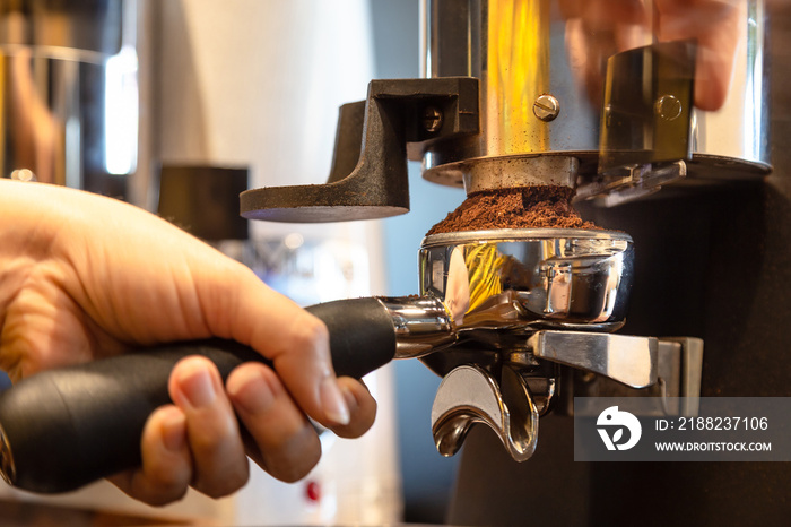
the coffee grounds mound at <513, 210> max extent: 2.2 in
